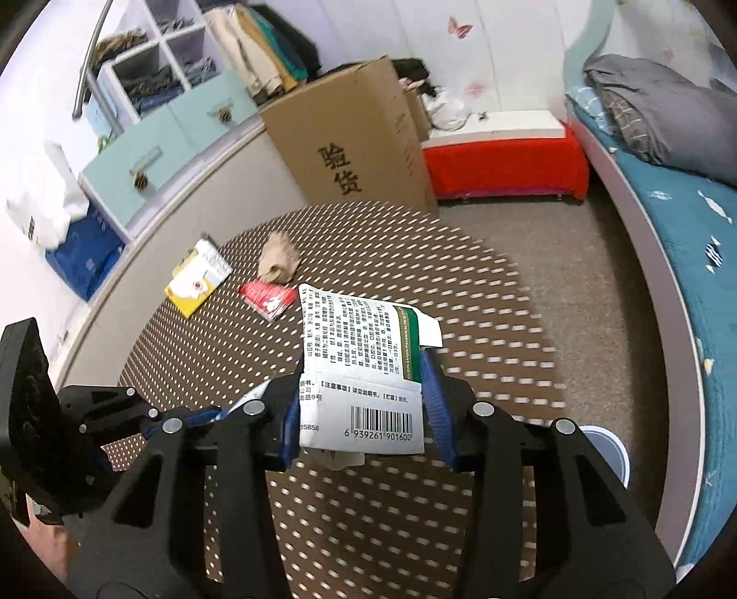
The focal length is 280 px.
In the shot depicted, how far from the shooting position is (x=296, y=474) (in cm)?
15.4

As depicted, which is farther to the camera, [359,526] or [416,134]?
[416,134]

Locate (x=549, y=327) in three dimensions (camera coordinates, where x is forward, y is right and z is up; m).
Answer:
(0.813, 0.609, -0.143)

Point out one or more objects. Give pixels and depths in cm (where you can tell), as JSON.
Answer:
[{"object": "cardboard carton", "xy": [349, 153], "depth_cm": 91.9}, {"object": "crumpled brown paper", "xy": [278, 263], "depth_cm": 27.5}, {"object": "red wrapper", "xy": [269, 297], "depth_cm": 26.0}, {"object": "teal cover", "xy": [681, 221]}, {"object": "grey quilt", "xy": [664, 101]}, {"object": "white medicine box", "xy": [365, 354], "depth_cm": 9.8}]

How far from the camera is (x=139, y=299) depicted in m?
0.57

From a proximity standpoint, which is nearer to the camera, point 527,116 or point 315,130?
point 315,130

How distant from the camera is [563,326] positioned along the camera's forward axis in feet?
2.60

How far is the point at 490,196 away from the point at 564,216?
1.349 ft

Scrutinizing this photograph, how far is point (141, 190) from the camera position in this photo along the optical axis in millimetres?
614

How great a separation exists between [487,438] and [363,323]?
0.203ft

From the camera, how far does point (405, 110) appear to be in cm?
95.3

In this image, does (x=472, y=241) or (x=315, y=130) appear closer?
(x=472, y=241)

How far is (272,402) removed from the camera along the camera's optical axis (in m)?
0.08

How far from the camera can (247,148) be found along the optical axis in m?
0.87

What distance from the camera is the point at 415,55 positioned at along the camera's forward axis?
1.06 m

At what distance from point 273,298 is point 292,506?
0.18 metres

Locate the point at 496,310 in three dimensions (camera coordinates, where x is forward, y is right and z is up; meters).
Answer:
(0.186, 0.090, -0.018)

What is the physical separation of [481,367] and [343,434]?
11.6cm
